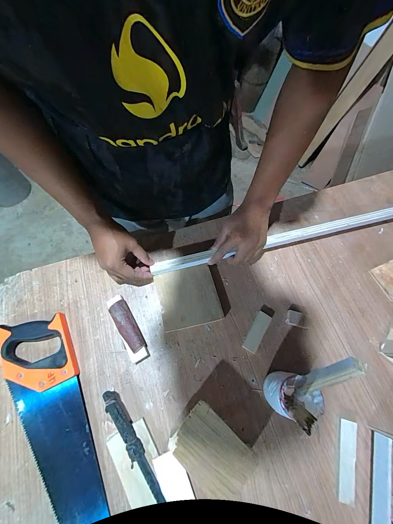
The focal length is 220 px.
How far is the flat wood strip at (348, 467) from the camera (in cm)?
36.0
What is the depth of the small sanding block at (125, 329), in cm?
42.4
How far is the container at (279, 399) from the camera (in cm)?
35.0
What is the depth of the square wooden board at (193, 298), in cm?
45.3
